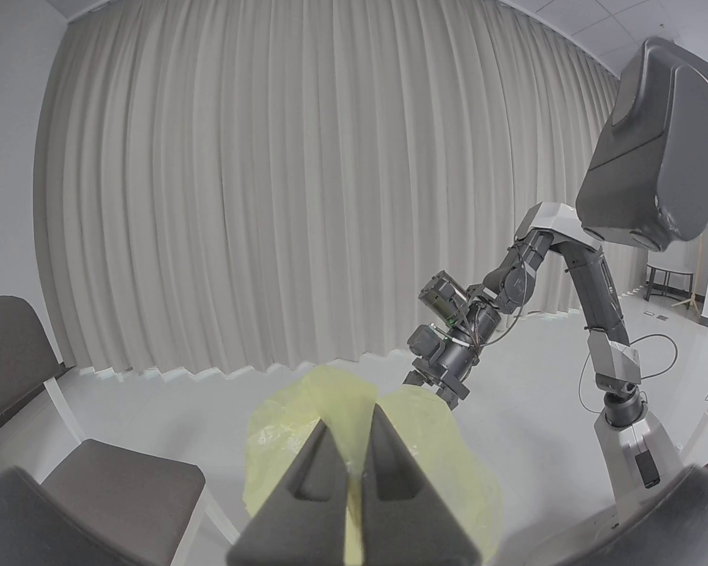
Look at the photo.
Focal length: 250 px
Relative to the camera, the surface at 513,105 sits at a depth of 4.0 feet.
The nearer to the camera, of the surface at 203,397 and the surface at 446,261, is the surface at 203,397.
The surface at 177,128 and the surface at 446,261 sit about 5.9 feet from each other.
From the lens, the surface at 308,152 is about 3.9 feet away.
The range from the camera to the surface at 411,219 is 4.5 feet.
The camera is separated from the surface at 177,128 by 3.5 feet.
The surface at 137,311 sits 3.9 feet from the camera.
